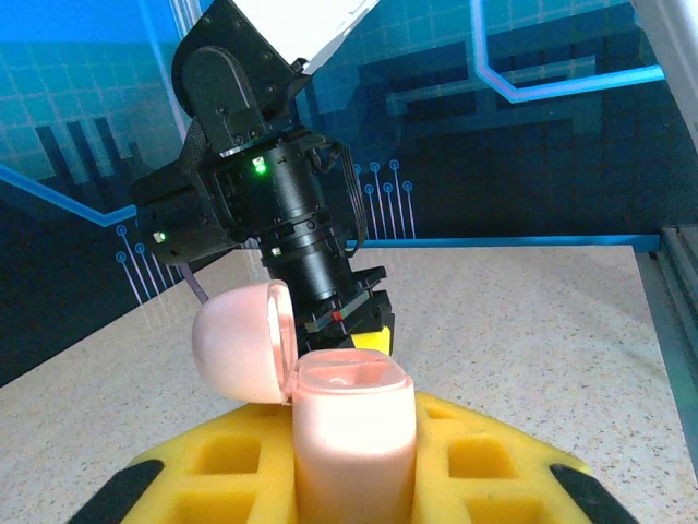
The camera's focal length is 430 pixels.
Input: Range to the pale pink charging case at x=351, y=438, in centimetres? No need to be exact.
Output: 6
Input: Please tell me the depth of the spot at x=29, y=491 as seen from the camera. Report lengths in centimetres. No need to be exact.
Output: 35
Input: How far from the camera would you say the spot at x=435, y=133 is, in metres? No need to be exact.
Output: 0.67
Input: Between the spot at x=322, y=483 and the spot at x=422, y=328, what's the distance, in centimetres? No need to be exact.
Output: 42
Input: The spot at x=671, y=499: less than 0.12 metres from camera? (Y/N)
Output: N
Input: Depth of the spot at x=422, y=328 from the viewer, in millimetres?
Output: 472
